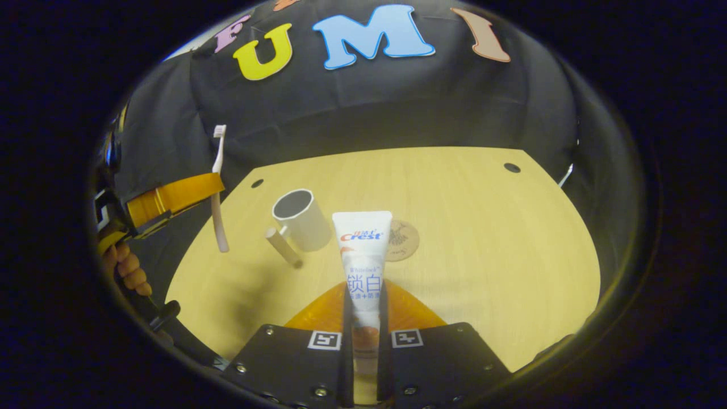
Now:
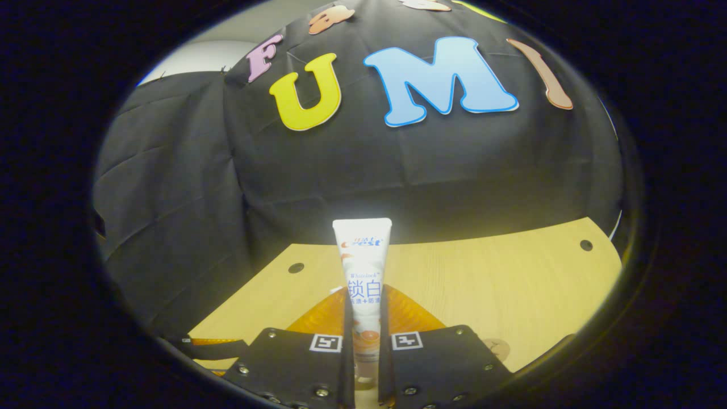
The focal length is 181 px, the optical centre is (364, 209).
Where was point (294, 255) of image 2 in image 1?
[255, 176]
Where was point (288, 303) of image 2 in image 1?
[252, 200]
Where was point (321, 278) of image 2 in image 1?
[275, 180]
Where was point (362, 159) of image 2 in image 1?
[305, 94]
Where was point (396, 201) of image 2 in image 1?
[332, 121]
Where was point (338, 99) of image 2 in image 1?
[290, 55]
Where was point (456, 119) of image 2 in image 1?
[380, 62]
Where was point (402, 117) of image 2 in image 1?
[337, 62]
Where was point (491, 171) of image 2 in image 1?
[409, 98]
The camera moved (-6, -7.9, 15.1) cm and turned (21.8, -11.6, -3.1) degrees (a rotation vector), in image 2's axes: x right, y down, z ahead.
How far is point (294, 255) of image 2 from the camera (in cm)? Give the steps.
In image 1: (255, 176)
Lens distortion: too large to triangulate
Depth ≈ 45.1 cm
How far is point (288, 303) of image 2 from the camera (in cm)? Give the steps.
In image 1: (252, 200)
Lens distortion: too large to triangulate
Depth ≈ 27.8 cm
